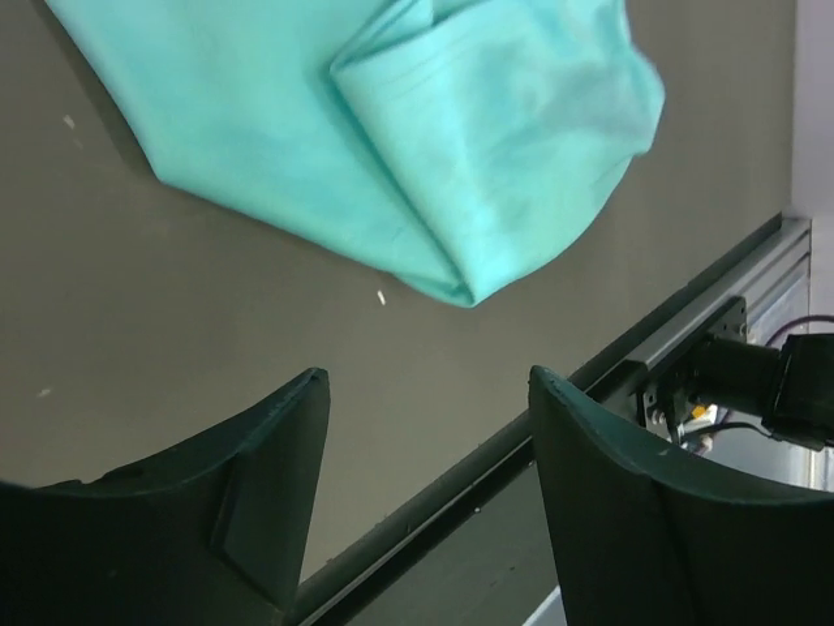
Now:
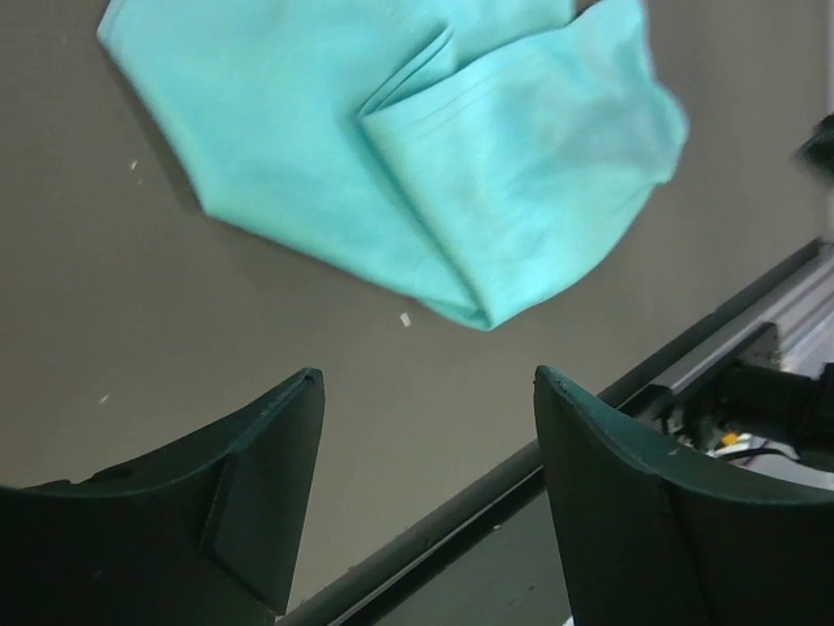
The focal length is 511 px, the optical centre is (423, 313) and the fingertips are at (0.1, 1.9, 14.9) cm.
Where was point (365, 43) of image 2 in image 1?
out of view
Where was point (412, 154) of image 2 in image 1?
[388, 115]
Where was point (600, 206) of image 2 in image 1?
[581, 177]
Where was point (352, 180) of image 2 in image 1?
[323, 143]
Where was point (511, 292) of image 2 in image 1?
[493, 267]
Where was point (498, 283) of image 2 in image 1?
[480, 257]
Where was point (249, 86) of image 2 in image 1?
[205, 38]
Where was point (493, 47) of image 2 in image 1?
[471, 1]
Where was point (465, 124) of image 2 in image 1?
[444, 84]
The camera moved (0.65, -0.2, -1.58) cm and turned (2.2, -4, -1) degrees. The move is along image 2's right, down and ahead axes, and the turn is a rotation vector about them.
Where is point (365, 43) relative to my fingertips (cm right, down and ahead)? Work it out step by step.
Match in image 1: out of view, so can't triangulate
Depth by eye ≈ 22.1 cm
Right of the camera = (x − centre x) × depth ÷ focal length = (365 − 423) × 22.1 ÷ 511 = -2.5 cm
Down from the camera = (y − centre y) × depth ÷ focal length = (43 − 313) × 22.1 ÷ 511 = -11.7 cm
Offset = (right, down, depth) − fingertips = (-2.5, -11.7, 22.1) − (0.1, 1.9, 14.9) = (-2.6, -13.6, 7.2) cm
If I closed now, would that point be between the fingertips? no
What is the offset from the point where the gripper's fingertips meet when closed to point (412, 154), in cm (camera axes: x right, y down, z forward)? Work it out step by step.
Match in image 1: (388, 115)
Lens distortion: small
With the camera's turn undone = (388, 115) rotated by (-2.2, 4, 1) degrees = (427, 137)
Parallax in y = 137 − 154 = -17 px
Pixels from centre = 137 − 313 = -176 px
Depth = (focal length × move down − pixels from centre × move ahead) ÷ parallax = (511 × (-0.2) − (-176) × (-1.58)) ÷ (-17) = (-102.2 − 278.08) ÷ (-17) = -380.28 ÷ (-17) = 22.4 cm
Right of the camera = (x − centre x) × depth ÷ focal length = (412 − 423) × 22.4 ÷ 511 = -0.5 cm
Down from the camera = (y − centre y) × depth ÷ focal length = (154 − 313) × 22.4 ÷ 511 = -7.0 cm
Offset = (right, down, depth) − fingertips = (-0.5, -7.0, 22.4) − (0.1, 1.9, 14.9) = (-0.6, -8.9, 7.5) cm
If I closed now, would that point be between the fingertips? no
